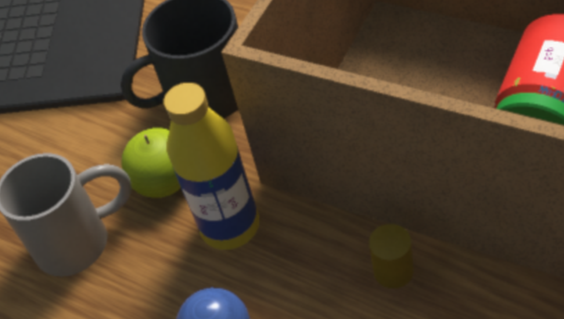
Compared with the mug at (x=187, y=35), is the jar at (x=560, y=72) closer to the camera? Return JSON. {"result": true}
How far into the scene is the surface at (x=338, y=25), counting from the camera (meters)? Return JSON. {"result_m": 0.850}
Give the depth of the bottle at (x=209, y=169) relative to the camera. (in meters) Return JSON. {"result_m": 0.688}
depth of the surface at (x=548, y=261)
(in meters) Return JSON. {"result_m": 0.700}
